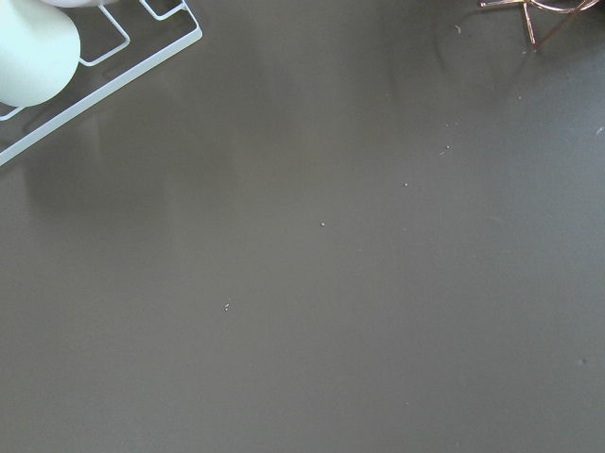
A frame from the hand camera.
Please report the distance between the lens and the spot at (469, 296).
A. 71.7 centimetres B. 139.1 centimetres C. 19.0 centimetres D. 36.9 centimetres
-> D
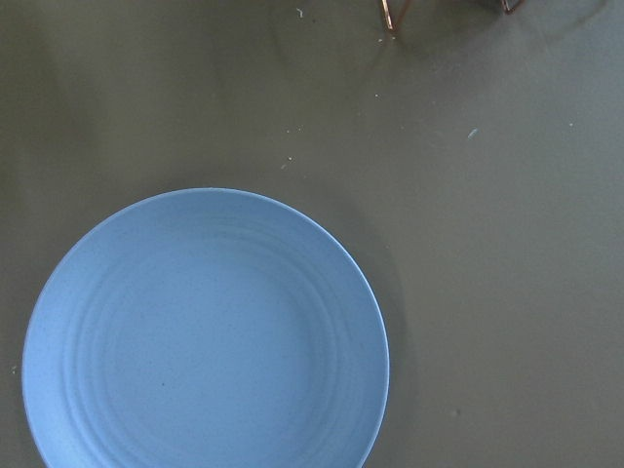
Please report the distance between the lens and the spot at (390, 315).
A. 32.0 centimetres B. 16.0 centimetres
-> A
